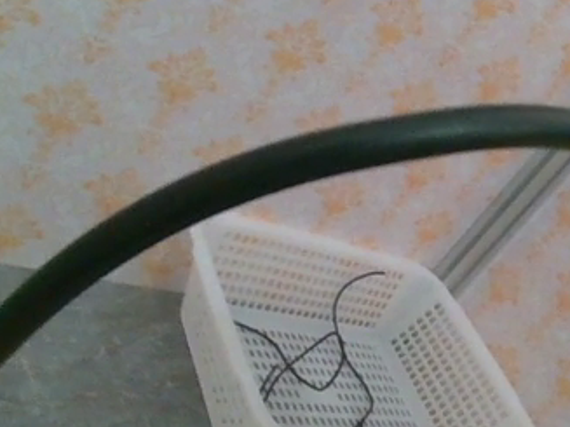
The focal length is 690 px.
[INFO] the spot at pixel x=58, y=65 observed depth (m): 0.528
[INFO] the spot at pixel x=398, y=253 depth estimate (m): 0.802
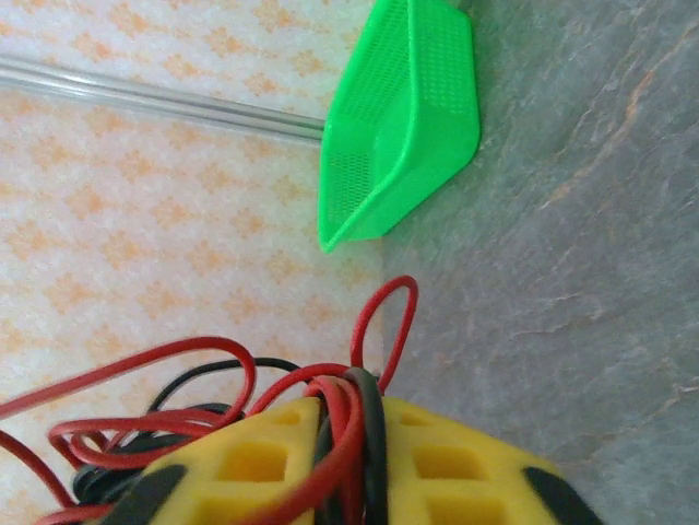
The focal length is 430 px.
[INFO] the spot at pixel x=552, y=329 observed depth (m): 0.332
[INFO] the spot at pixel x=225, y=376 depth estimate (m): 0.650
